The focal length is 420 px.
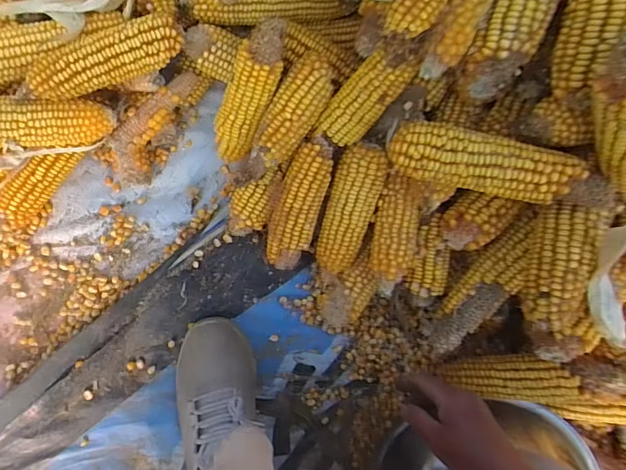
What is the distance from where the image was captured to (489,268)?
467 millimetres

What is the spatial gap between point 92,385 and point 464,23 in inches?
21.39

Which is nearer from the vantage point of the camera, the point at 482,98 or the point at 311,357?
the point at 482,98

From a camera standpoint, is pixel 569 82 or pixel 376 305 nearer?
pixel 569 82

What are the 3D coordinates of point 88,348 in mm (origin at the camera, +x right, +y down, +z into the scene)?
(-269, 135, 470)

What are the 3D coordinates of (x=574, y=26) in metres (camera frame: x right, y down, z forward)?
(0.199, -0.162, 0.344)

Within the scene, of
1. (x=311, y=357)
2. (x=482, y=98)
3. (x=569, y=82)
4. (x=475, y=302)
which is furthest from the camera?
(x=311, y=357)

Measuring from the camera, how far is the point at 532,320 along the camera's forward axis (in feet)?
1.32

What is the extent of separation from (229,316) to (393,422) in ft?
0.83

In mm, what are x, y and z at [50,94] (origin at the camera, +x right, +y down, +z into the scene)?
(-255, -136, 367)

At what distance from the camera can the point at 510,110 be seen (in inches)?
16.95

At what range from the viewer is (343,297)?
50.2cm

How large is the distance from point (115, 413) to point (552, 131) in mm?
557

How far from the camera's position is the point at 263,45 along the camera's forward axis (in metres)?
0.38

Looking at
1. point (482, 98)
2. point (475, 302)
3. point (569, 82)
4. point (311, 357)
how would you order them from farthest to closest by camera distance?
point (311, 357) > point (475, 302) > point (482, 98) > point (569, 82)

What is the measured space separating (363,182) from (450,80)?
13.5 cm

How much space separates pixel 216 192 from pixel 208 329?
0.17 m

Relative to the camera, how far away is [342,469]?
0.57 meters

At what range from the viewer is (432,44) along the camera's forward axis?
358mm

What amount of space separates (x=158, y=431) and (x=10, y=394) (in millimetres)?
177

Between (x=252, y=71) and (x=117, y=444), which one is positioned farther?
(x=117, y=444)

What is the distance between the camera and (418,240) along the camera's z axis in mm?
483

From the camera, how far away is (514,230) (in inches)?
18.26
